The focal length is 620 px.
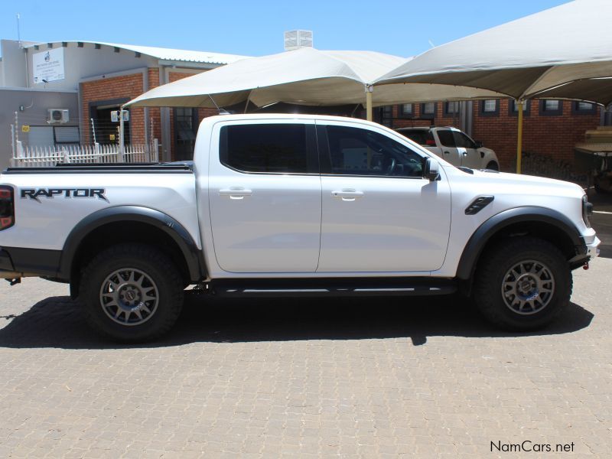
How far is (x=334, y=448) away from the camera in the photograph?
354 centimetres

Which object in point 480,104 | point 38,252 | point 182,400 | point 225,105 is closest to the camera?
point 182,400

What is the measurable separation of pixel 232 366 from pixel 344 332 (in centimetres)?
126

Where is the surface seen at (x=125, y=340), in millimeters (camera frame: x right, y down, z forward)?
(-1553, 959, 5312)

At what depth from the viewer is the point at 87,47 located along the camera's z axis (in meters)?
21.0

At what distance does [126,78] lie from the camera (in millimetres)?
19234

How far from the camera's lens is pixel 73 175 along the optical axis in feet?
17.4

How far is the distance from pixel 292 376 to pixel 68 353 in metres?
1.99

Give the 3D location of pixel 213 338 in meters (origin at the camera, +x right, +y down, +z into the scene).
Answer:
(-0.83, 0.98, 5.55)

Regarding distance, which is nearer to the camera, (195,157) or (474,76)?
(195,157)

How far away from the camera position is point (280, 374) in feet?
15.3

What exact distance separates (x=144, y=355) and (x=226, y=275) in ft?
3.11

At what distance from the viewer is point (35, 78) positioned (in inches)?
967

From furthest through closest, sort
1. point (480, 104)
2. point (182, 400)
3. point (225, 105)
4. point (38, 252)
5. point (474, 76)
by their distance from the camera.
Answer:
point (480, 104) → point (225, 105) → point (474, 76) → point (38, 252) → point (182, 400)

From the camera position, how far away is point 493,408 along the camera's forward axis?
4039mm

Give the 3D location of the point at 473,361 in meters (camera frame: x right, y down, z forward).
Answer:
(1.33, 1.05, 4.89)

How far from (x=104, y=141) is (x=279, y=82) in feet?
35.8

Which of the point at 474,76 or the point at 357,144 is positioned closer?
the point at 357,144

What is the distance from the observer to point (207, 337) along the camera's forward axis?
5566mm

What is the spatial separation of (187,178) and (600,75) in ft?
32.3

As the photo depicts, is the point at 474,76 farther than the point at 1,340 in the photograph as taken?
Yes

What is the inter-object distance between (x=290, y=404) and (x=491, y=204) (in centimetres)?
253

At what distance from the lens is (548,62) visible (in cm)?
941
